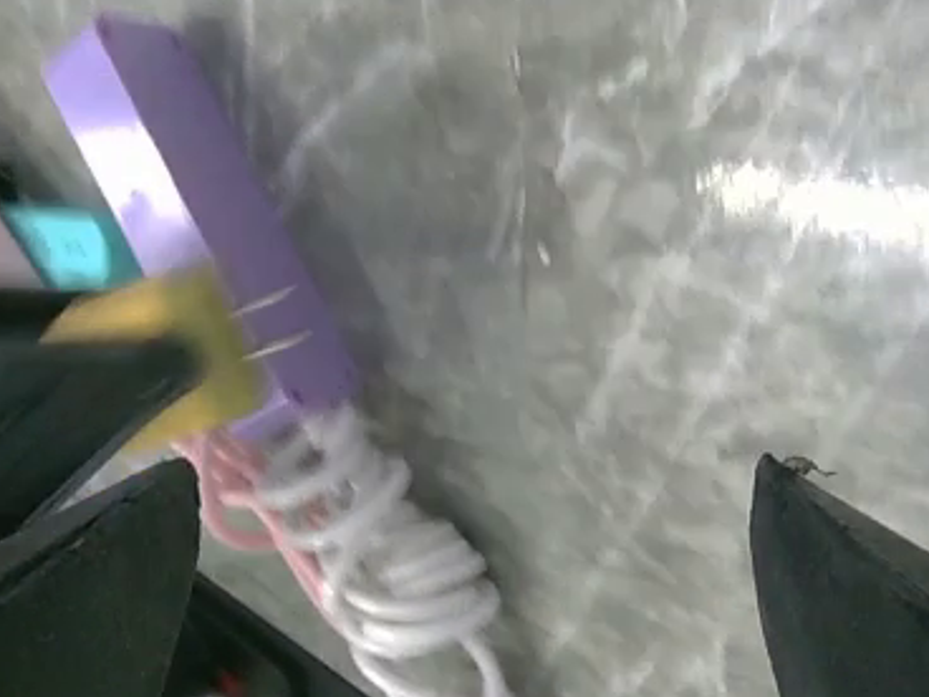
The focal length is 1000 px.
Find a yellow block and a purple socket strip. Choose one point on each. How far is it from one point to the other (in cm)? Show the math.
Yellow block: at (185, 304), depth ≈ 25.3 cm
Purple socket strip: at (135, 97), depth ≈ 35.6 cm
Offset across the image ≈ 9.6 cm
Depth offset = 35.6 − 25.3 = 10.3 cm
Total distance = √(offset across the image² + depth offset²) = √(9.6² + 10.3²) = 14.1 cm
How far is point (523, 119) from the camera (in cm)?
28.4
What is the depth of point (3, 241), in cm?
48.6
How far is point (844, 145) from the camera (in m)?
0.222
